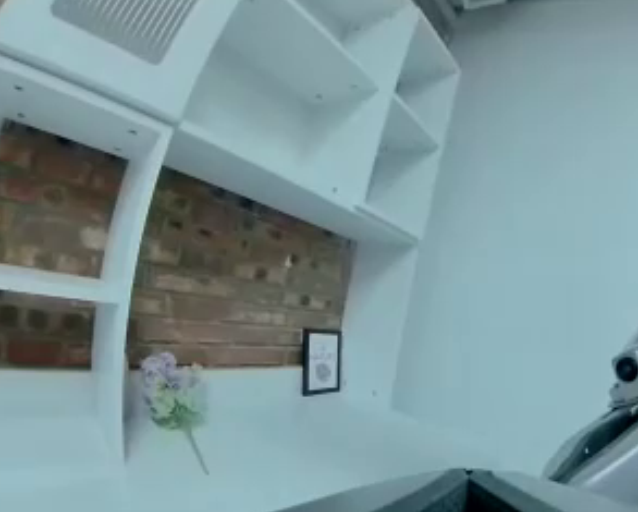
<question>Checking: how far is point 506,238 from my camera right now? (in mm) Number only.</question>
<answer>1048</answer>
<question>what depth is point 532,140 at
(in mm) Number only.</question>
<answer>1067</answer>
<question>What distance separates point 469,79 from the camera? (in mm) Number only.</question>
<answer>1372</answer>
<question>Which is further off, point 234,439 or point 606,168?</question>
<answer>point 606,168</answer>
